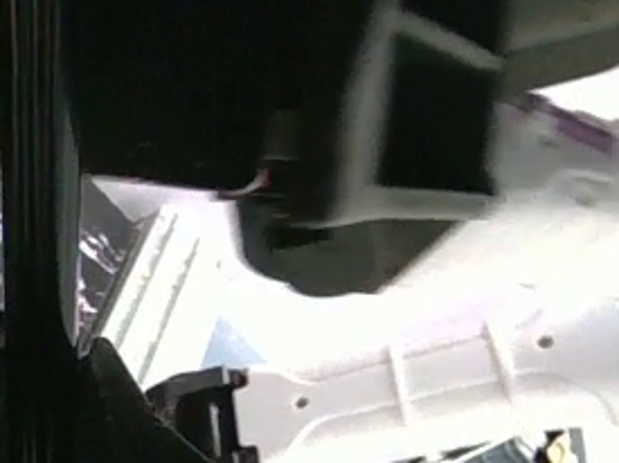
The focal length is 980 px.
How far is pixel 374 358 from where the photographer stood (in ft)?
1.730

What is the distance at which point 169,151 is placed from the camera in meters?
0.172

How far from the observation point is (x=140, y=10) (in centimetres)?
17.0

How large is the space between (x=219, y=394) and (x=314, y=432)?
0.057 m

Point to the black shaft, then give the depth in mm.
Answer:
(30,88), 105 mm

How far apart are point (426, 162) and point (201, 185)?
0.125 ft

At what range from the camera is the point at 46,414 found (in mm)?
115

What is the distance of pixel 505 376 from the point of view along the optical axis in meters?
0.501

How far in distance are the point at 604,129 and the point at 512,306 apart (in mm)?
164

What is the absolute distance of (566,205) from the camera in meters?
0.348

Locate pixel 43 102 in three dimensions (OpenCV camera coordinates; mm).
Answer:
(-30, -15, 106)

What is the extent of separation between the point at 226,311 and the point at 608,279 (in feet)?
1.620

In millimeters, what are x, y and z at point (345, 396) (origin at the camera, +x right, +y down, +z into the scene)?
(16, 85, 523)

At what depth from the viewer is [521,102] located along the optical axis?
1.143ft

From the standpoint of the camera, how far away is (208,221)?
0.880 m
